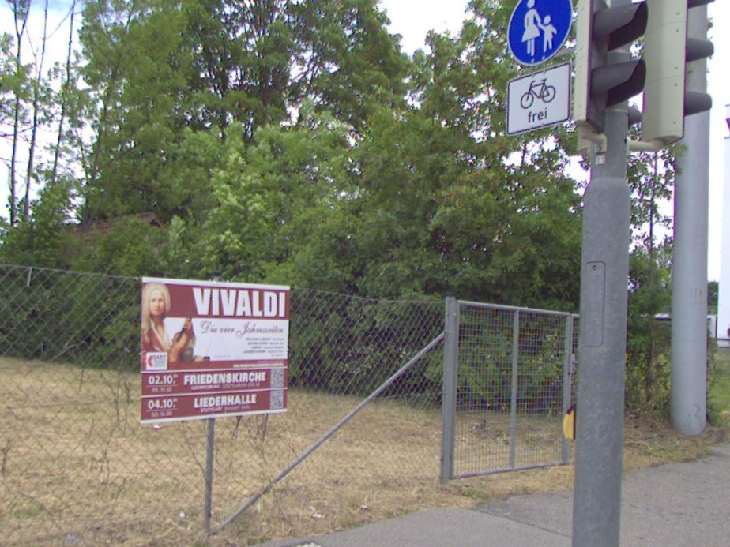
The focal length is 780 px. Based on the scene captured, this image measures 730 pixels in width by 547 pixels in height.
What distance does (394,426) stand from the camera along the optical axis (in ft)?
31.7

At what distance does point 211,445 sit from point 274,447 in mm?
653

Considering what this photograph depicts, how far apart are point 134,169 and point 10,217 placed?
15.5 feet

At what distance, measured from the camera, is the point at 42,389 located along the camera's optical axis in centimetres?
1023

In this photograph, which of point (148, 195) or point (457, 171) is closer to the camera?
point (457, 171)

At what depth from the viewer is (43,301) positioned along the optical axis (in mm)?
17367

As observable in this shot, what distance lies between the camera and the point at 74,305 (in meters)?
15.7

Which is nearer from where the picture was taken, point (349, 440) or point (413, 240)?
point (349, 440)

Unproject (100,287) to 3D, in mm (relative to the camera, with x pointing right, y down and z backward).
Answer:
(-6103, 290, -17517)

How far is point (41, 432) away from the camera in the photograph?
24.8 feet

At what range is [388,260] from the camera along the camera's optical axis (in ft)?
36.6

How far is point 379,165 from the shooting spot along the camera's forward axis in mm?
11318

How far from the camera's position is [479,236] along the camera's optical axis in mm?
11202

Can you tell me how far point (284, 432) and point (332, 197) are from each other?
7113mm

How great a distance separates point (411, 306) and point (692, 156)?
3.90 m

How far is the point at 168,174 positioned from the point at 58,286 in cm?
439

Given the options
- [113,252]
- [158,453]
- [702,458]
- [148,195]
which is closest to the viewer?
[158,453]

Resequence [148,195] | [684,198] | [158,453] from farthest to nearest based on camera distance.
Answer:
[148,195] → [684,198] → [158,453]

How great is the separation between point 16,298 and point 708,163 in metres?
14.5

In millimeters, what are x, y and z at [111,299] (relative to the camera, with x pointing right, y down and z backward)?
(-5735, 552, -17136)

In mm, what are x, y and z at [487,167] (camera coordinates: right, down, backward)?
(1569, -1326, -10750)

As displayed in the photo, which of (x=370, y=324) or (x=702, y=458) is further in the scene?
(x=370, y=324)

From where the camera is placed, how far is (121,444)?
738 centimetres
